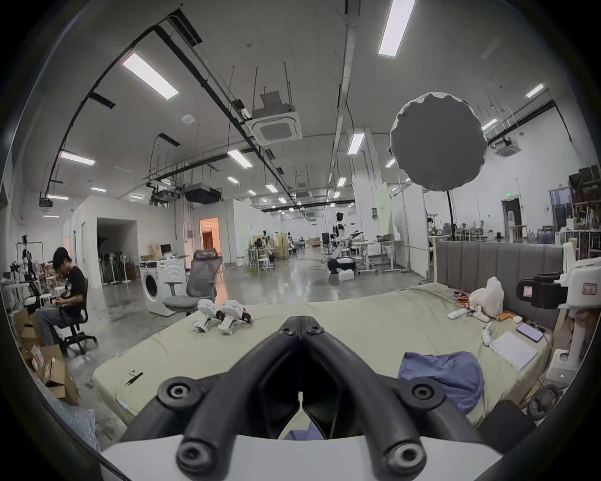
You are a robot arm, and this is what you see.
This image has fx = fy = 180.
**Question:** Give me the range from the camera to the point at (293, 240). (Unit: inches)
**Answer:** 304.1in

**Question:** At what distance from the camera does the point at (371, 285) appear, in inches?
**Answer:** 119.3in

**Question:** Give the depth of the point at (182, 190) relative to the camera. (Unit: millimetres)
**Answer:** 5851mm

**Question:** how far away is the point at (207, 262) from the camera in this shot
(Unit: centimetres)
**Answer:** 214.4cm

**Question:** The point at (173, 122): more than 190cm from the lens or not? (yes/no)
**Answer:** yes

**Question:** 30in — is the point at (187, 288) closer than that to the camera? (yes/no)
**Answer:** no

